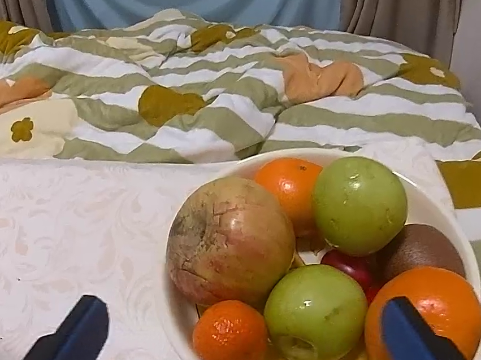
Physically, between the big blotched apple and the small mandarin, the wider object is the big blotched apple.
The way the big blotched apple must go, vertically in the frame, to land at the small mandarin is down.
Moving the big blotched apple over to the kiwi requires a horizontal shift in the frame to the right.
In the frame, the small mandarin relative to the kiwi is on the left.
